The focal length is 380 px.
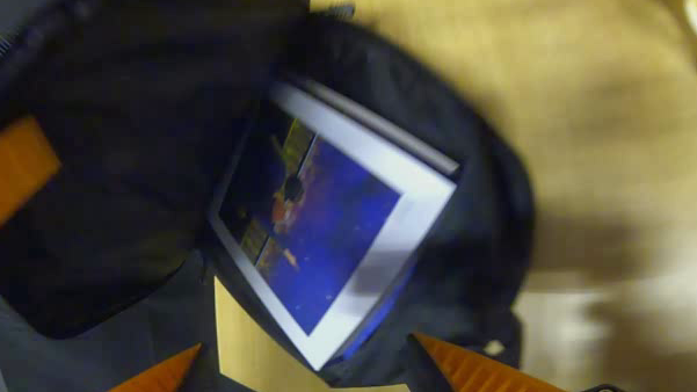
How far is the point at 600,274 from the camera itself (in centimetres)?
18.9

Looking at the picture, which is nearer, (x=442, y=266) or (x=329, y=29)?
(x=442, y=266)

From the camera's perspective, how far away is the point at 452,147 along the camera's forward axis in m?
0.23

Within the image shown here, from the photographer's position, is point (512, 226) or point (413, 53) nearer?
point (512, 226)

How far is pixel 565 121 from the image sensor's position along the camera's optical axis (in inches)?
8.21

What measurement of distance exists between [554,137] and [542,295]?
11.5 cm

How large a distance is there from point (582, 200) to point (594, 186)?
0.01 metres

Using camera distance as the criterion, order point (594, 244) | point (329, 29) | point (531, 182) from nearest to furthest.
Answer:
point (594, 244), point (531, 182), point (329, 29)

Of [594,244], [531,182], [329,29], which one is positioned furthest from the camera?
[329,29]

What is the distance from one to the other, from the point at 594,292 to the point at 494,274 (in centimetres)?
7.2

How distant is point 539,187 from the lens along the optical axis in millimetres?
222

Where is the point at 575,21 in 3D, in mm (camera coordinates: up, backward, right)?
(133, -194, 164)

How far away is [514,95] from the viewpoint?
0.763 ft

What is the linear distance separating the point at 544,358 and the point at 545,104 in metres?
0.19

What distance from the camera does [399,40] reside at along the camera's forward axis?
29.6 centimetres

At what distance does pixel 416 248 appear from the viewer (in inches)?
8.95

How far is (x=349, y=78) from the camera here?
271 millimetres

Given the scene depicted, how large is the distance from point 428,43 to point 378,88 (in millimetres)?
70

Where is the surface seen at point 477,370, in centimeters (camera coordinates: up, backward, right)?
(-7.0, -11.5, 4.9)

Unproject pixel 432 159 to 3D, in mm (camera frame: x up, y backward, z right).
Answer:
(26, -228, 53)

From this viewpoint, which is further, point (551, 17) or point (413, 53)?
point (413, 53)

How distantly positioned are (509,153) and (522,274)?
87mm

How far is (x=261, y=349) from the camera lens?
0.41 m
